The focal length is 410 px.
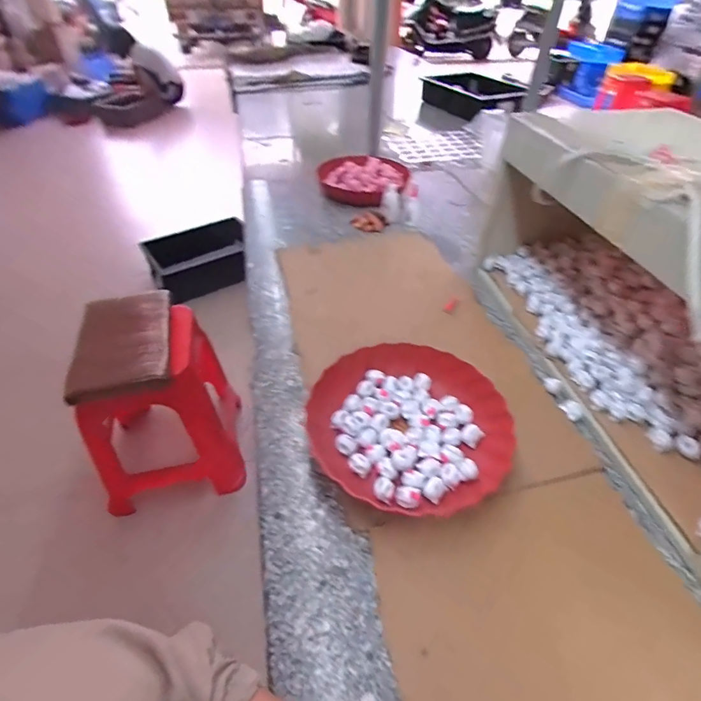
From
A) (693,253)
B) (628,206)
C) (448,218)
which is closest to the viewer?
(693,253)

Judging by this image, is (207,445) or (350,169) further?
(207,445)

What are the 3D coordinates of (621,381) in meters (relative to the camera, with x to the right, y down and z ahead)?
(0.365, 0.042, 0.554)

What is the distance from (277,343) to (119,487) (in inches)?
36.80

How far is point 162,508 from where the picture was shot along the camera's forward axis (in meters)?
1.29

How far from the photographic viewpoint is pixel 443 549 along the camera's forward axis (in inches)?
17.96

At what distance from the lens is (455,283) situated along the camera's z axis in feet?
2.57

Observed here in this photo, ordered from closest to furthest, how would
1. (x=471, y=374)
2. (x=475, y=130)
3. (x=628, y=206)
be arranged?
1. (x=628, y=206)
2. (x=471, y=374)
3. (x=475, y=130)

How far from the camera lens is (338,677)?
35.8 centimetres

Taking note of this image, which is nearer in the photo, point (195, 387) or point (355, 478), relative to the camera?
point (355, 478)

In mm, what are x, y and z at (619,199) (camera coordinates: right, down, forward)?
(304, -171, 465)

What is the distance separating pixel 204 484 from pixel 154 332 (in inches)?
19.73

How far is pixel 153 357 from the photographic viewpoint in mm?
996

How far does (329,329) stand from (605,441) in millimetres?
428

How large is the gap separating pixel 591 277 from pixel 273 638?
69.8 centimetres

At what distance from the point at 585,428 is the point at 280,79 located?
2.27 meters

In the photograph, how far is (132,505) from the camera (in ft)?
4.21

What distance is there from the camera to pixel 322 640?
0.38m

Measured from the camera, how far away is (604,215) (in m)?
0.49

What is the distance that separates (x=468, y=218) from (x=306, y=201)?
0.41 metres

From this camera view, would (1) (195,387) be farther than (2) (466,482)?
Yes

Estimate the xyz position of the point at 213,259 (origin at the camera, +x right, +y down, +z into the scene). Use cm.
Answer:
(-75.6, -50.2, 227.2)

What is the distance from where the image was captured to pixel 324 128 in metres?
2.46
